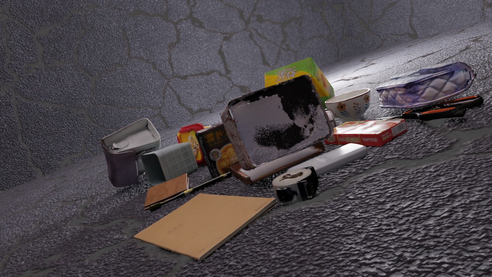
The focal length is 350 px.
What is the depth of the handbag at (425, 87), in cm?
77.4
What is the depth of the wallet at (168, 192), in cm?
80.3
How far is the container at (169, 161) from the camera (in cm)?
93.8
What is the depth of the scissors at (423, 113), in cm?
69.6
